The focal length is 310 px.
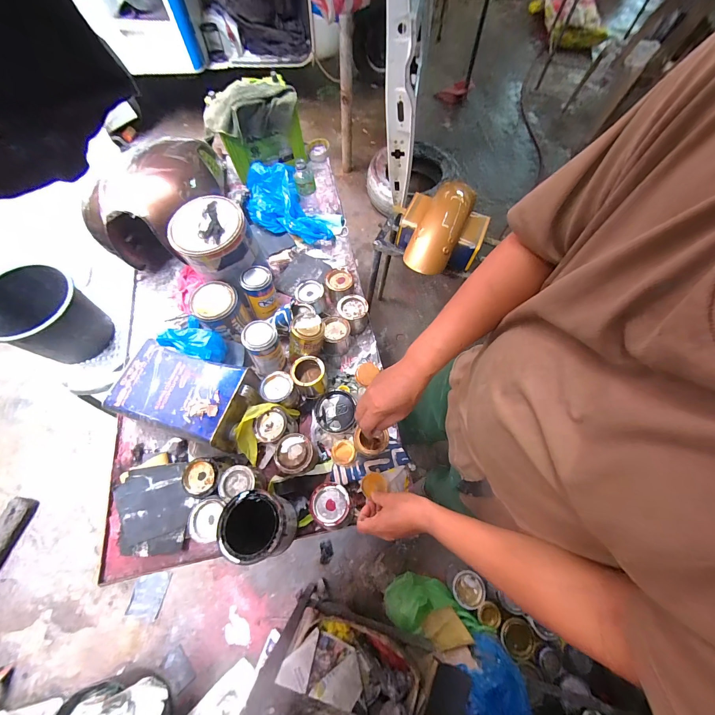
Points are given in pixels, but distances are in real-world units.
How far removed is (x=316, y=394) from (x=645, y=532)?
565 mm

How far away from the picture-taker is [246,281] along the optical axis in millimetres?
704

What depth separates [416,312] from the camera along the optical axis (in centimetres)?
157.2

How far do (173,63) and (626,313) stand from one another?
8.561ft

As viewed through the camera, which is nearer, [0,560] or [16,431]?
[0,560]

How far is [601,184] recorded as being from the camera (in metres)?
0.283

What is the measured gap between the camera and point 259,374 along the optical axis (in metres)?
0.740

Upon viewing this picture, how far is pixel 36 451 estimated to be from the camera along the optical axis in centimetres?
130.3

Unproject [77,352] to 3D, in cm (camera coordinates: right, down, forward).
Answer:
(-85.0, -1.5, 93.9)

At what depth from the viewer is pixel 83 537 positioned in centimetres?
115.0

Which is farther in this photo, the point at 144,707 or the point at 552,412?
the point at 144,707

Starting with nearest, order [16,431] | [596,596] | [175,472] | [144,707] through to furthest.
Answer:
[596,596] → [175,472] → [144,707] → [16,431]

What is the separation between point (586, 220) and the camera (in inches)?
11.79

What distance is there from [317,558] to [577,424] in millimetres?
1123

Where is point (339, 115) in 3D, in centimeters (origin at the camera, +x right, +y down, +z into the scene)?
(-11.6, -153.3, 195.7)

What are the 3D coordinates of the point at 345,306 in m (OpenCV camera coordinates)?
(-0.030, -0.123, 0.754)

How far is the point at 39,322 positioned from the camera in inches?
32.63

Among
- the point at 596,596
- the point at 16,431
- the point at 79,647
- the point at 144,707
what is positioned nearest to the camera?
the point at 596,596

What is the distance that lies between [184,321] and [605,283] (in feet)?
2.780

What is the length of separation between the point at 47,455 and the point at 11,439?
7.43 inches

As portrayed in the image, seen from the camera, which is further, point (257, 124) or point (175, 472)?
point (257, 124)

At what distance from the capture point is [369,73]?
201.1cm

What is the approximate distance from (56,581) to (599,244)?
1783 millimetres
